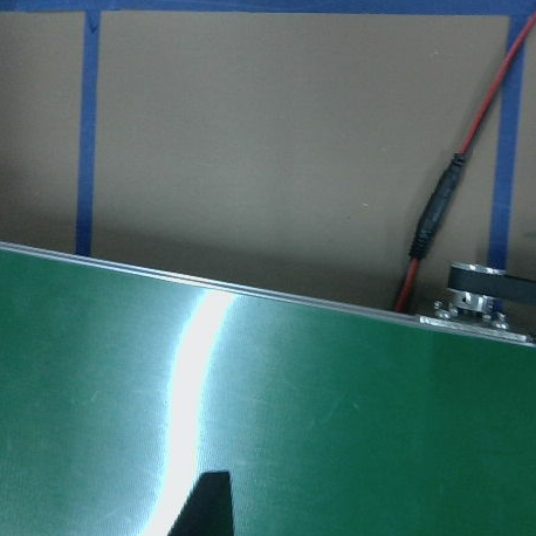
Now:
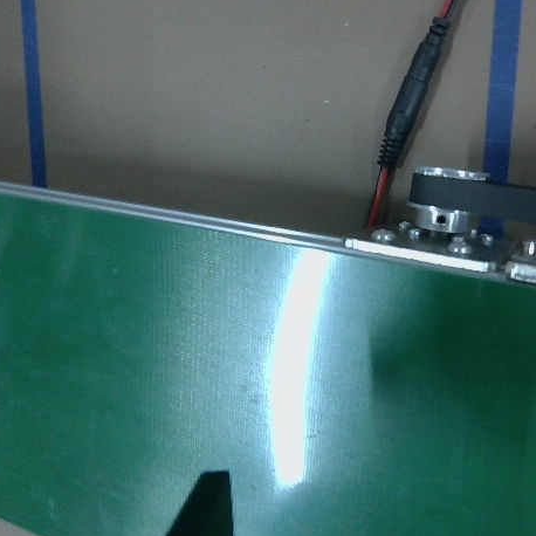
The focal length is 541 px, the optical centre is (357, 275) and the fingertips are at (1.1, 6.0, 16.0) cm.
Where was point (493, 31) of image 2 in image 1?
[495, 166]
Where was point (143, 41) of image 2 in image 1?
[201, 143]
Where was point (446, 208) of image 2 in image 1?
[477, 294]
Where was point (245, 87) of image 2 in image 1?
[295, 188]
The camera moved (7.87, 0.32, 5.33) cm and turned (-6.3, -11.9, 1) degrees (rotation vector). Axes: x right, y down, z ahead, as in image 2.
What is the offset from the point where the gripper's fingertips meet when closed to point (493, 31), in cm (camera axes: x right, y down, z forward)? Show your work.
Match in image 1: (495, 166)
Lens distortion: small
Corrected for the turn = (495, 166) rotated by (6.3, 11.9, -1) degrees = (627, 87)
Parallax in x = 627 - 493 = 134 px
Pixels from centre = 627 - 357 = 270 px
Depth = (focal length · move right - pixels from centre · move ahead) / parallax = (541 · 7.87 - 270 · 5.33) / 134 = (4257.67 - 1439.1) / 134 = 2818.57 / 134 = 21.0 cm
Right of the camera = (x - centre x) · depth / focal length = (493 - 357) · 21.0 / 541 = 5.3 cm
Down from the camera = (y - centre y) · depth / focal length = (31 - 275) · 21.0 / 541 = -9.5 cm
From the fingertips = (right, down, depth) - fingertips = (5.3, -9.5, 21.0) - (1.1, 6.0, 16.0) = (4.2, -15.5, 5.0) cm
Is that point where the fingertips would close? no
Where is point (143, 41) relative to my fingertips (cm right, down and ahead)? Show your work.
Match in image 1: (201, 143)
Lens distortion: small
Corrected for the turn = (201, 143) rotated by (6.3, 11.9, -1) degrees = (312, 86)
Parallax in x = 312 - 143 = 169 px
Pixels from centre = 312 - 357 = -45 px
Depth = (focal length · move right - pixels from centre · move ahead) / parallax = (541 · 7.87 - (-45) · 5.33) / 169 = (4257.67 - (-239.85)) / 169 = 4497.52 / 169 = 26.6 cm
Right of the camera = (x - centre x) · depth / focal length = (143 - 357) · 26.6 / 541 = -10.5 cm
Down from the camera = (y - centre y) · depth / focal length = (41 - 275) · 26.6 / 541 = -11.5 cm
From the fingertips = (right, down, depth) - fingertips = (-10.5, -11.5, 26.6) - (1.1, 6.0, 16.0) = (-11.6, -17.5, 10.6) cm
Is that point where the fingertips would close? no
